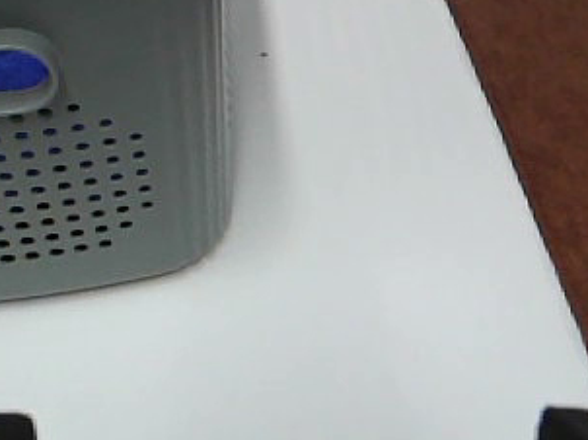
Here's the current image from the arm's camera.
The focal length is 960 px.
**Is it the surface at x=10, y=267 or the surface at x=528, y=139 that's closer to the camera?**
the surface at x=10, y=267

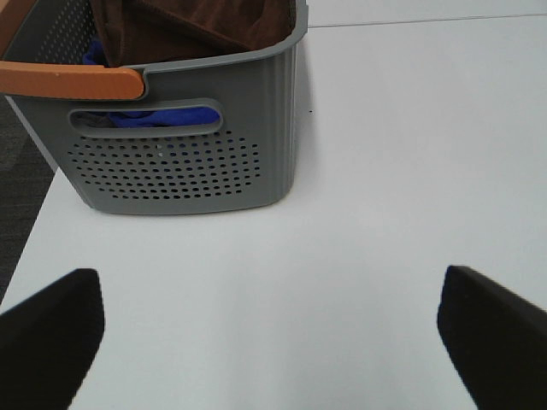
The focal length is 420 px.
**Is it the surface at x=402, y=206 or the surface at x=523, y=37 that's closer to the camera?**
the surface at x=402, y=206

